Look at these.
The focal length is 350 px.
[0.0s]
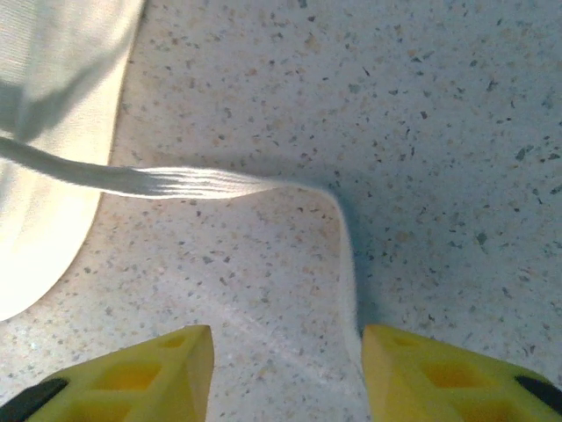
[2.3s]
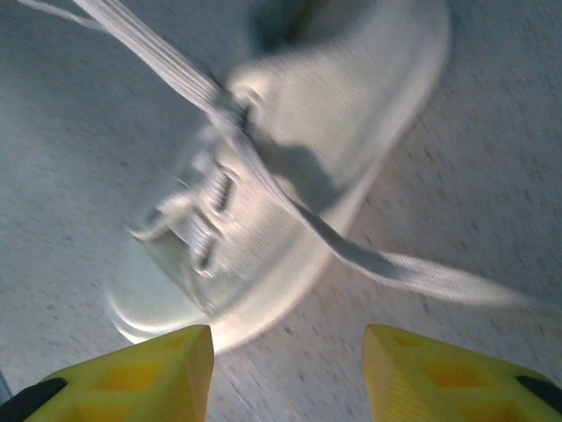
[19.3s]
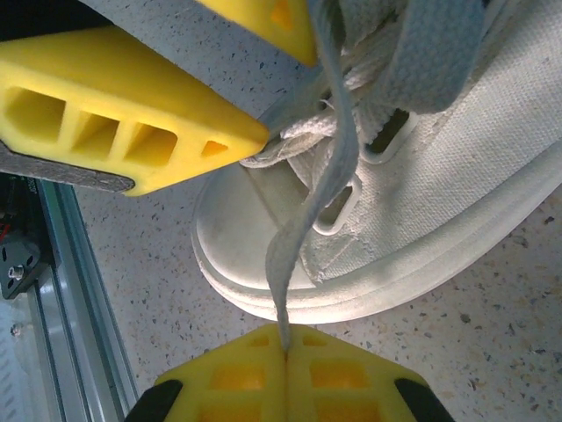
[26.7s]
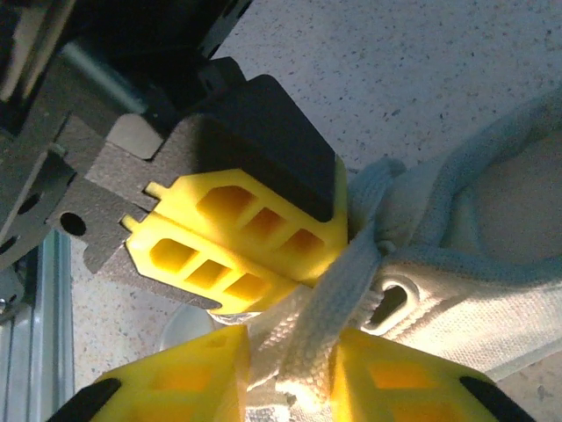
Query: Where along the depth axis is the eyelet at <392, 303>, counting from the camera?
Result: Roughly 10.1 centimetres.
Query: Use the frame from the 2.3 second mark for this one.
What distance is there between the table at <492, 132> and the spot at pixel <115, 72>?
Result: They're about 28.4 centimetres apart.
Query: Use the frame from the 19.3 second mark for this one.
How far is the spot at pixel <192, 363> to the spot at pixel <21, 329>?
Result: About 32.2 centimetres.
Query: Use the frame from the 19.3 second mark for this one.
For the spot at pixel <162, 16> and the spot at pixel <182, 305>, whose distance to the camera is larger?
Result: The spot at pixel <162, 16> sits farther back.
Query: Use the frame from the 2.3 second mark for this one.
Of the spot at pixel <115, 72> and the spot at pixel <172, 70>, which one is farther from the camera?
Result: It would be the spot at pixel <115, 72>.
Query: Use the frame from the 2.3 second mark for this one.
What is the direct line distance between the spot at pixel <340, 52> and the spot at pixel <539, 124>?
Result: approx 11.1 centimetres
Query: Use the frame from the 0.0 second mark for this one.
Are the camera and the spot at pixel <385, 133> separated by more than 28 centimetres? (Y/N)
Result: N
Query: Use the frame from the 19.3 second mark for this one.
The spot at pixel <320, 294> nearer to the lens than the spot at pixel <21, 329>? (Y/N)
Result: Y
